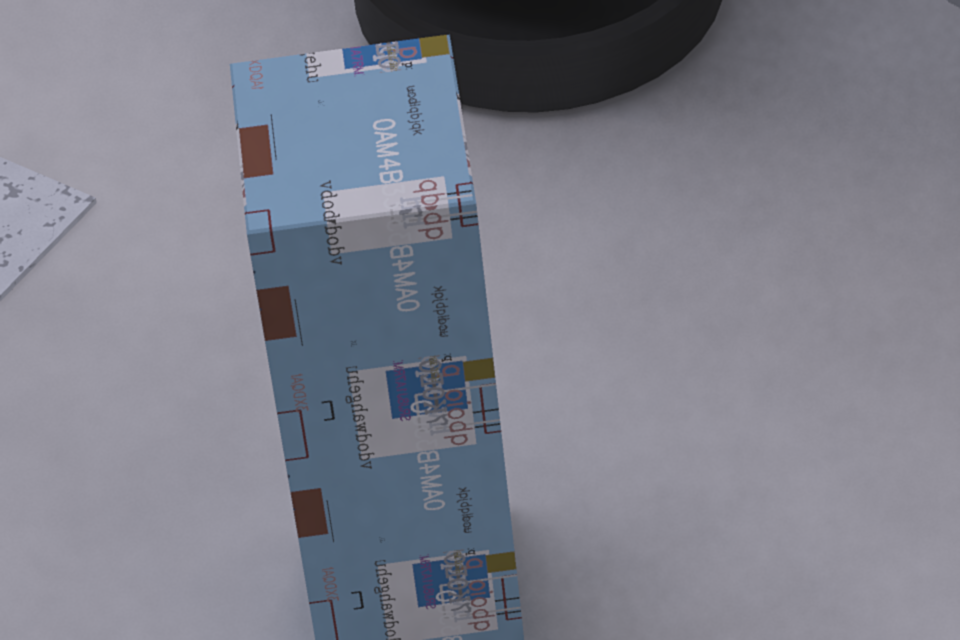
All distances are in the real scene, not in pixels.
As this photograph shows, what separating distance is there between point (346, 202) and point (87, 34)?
15.72 inches

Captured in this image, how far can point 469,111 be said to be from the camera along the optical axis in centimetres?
145.2

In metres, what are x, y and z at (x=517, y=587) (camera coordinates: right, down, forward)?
(0.012, 0.083, 1.237)

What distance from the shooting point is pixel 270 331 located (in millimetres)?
1145

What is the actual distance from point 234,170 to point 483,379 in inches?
11.59

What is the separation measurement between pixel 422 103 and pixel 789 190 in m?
0.29

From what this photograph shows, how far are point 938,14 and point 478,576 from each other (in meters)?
0.35

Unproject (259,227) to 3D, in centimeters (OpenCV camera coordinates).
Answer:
(-6.2, -2.6, 111.7)

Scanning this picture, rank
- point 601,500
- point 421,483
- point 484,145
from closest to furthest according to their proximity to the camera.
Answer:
1. point 421,483
2. point 601,500
3. point 484,145

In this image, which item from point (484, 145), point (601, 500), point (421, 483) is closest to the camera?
point (421, 483)

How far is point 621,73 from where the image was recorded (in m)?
1.44

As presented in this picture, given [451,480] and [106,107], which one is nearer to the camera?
[451,480]

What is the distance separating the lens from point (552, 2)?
1437mm

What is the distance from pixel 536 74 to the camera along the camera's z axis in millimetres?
1430

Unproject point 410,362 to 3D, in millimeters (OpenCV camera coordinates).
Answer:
(-20, 12, 1160)

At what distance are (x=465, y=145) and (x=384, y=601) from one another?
172 millimetres

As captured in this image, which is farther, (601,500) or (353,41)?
(353,41)

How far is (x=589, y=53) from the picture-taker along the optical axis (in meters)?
1.43

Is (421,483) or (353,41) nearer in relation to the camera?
(421,483)

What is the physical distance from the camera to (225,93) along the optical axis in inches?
57.83

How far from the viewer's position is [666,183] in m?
1.42

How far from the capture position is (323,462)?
118.7cm

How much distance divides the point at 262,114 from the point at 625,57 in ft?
1.02
